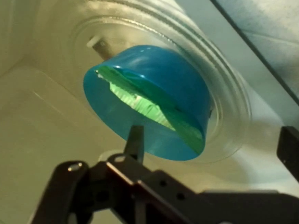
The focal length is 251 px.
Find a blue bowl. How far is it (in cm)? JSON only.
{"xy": [164, 71], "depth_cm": 18.9}
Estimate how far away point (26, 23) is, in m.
0.27
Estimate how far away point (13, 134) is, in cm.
34.2
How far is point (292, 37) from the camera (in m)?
0.21
